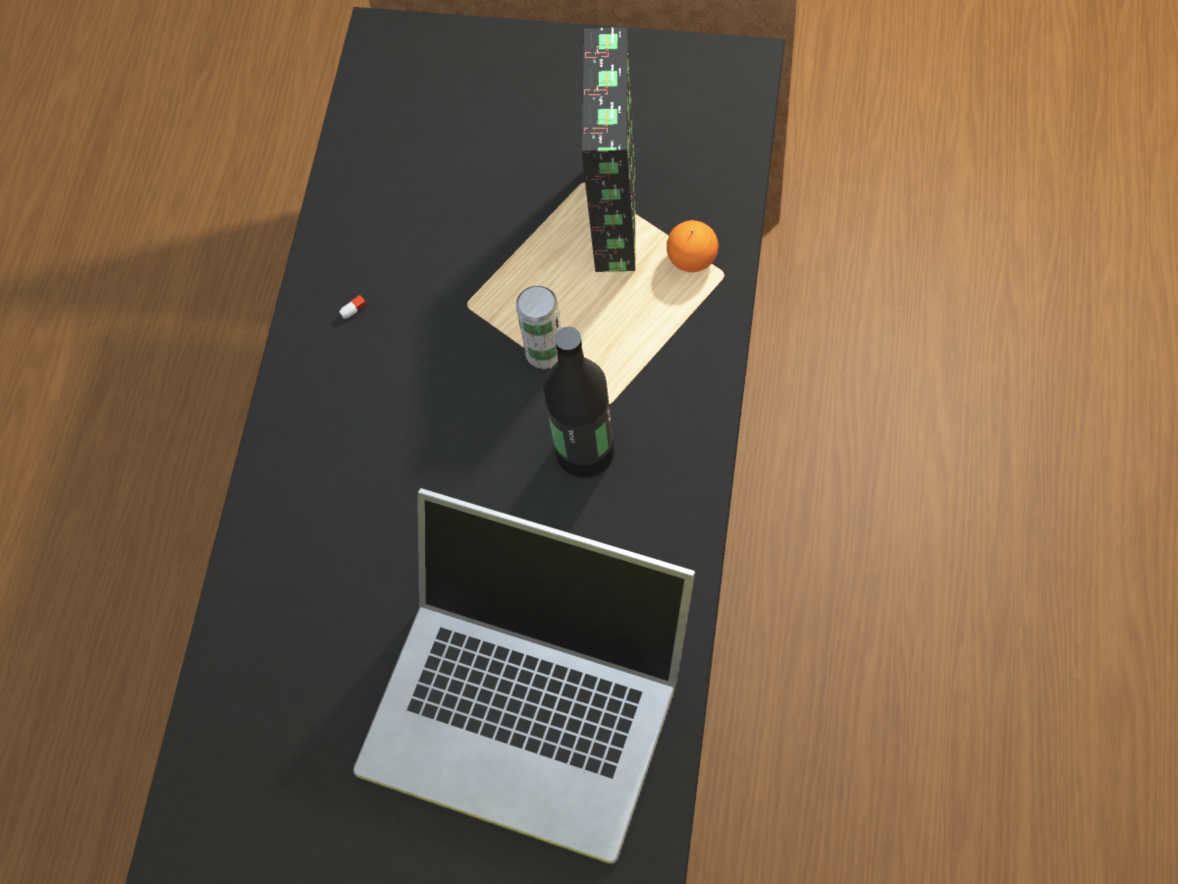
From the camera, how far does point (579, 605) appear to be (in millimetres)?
1909

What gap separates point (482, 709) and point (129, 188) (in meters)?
1.575

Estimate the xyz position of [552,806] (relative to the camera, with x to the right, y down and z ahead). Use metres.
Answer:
(-0.043, 0.426, 1.899)

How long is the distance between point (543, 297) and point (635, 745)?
1.866 feet

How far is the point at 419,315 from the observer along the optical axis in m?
2.210

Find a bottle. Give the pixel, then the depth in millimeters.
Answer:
(578,409), 1919 millimeters

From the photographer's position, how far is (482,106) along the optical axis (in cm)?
235.4

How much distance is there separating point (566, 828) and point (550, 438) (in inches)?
20.04

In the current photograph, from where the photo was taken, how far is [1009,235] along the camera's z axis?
2.919 meters

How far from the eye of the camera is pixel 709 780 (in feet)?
8.306

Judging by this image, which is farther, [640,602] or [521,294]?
[521,294]

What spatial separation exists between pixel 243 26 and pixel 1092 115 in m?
1.651

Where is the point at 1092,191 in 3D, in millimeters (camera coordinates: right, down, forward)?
(913, -455, 2948)

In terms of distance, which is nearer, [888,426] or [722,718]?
[722,718]

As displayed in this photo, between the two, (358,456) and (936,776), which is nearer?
(358,456)

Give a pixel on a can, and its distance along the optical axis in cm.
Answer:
(539, 325), 205.0 cm

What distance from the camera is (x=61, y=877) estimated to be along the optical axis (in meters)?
2.530

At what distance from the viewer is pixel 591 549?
1.838 meters

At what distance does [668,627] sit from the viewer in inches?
74.05
